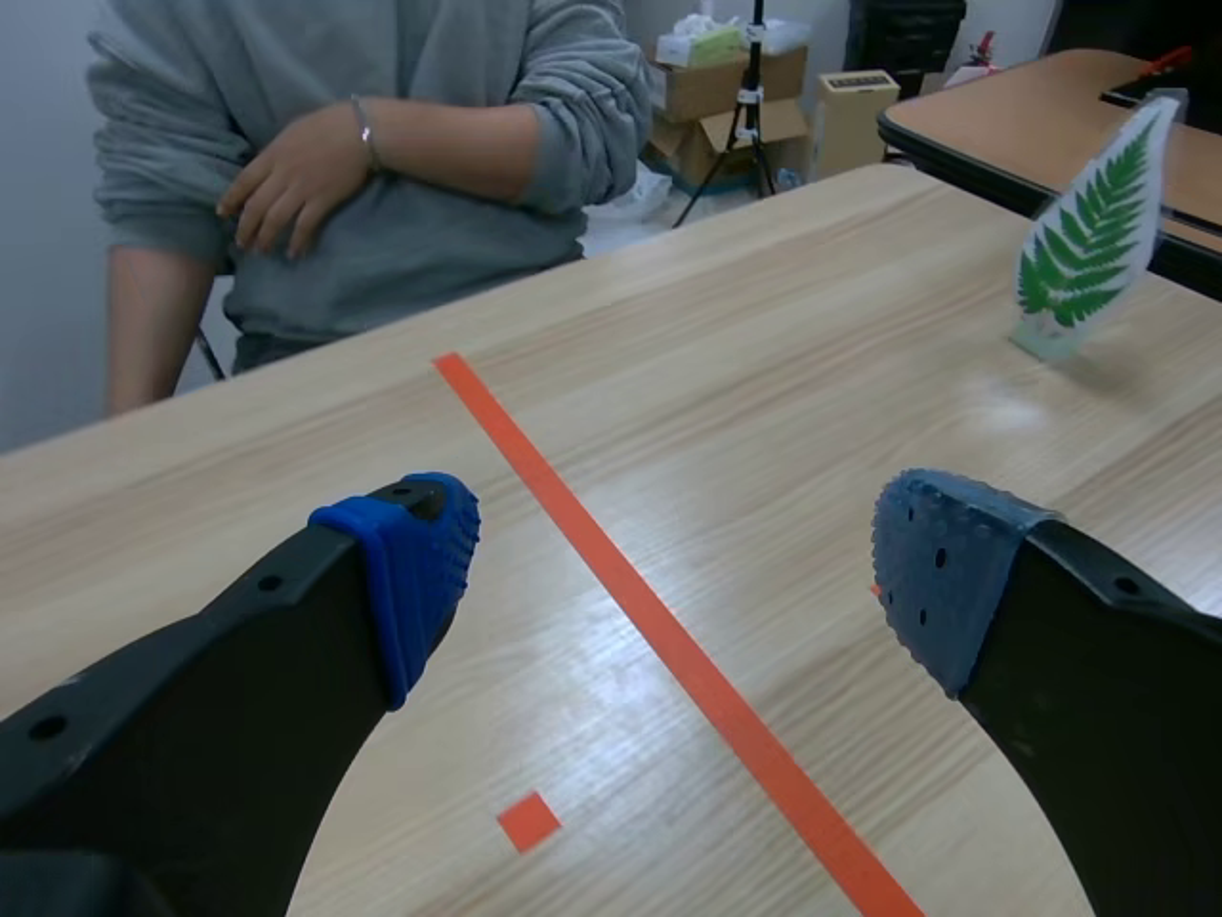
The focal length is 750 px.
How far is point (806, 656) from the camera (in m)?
0.371
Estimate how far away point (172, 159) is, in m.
0.645
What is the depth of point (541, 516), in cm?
43.9
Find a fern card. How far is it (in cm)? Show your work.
Position in the image: (1093, 234)
Opposite edges: (1064, 192), (1147, 266)
Size in pixels = √((1147 − 1064)² + (266 − 192)²) = 111 px
Real size ≈ 7.4 cm
Depth = focal length × real size / size in pixels = 750 × 7.4 / 111 = 50.0 cm
